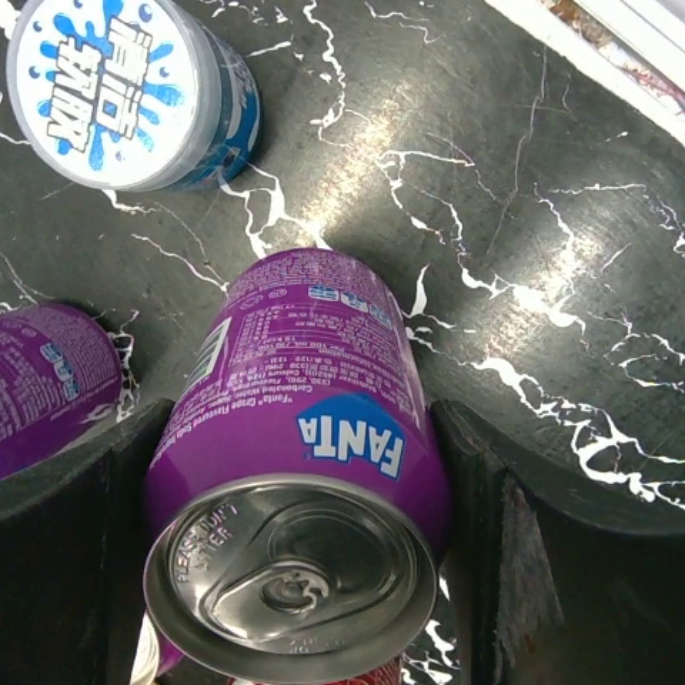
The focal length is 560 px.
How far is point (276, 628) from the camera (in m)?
0.105
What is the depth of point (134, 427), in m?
0.119
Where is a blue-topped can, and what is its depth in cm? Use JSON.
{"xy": [132, 99], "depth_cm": 17.1}
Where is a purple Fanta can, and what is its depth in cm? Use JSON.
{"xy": [297, 493], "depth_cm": 9.3}
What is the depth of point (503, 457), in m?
0.102
